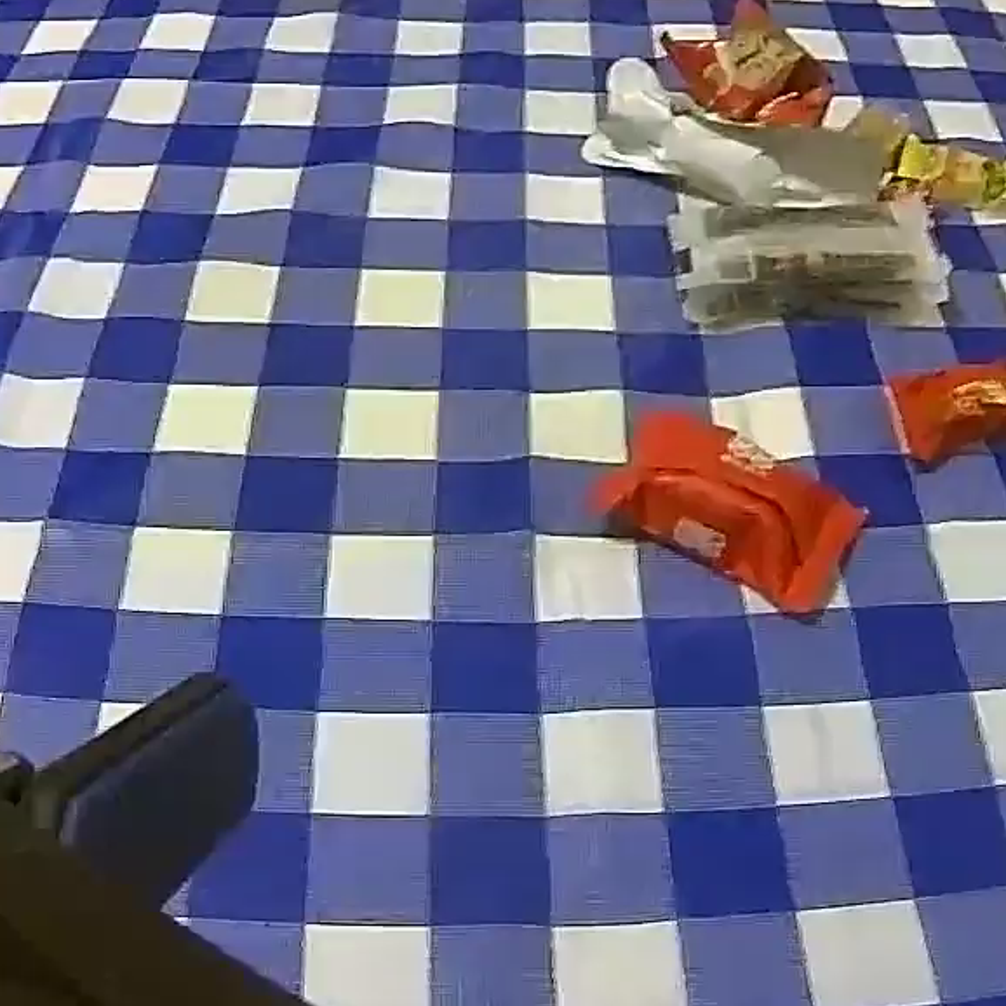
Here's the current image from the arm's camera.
<question>Longest side of the red packet at (702, 489) — how long in millimeters?</question>
<answer>63mm</answer>
<question>The red packet at (702, 489) width in millimeters?</question>
<answer>34mm</answer>
<question>How far back from the lens is the red packet at (702, 489) in millimeters?</question>
<answer>340mm</answer>
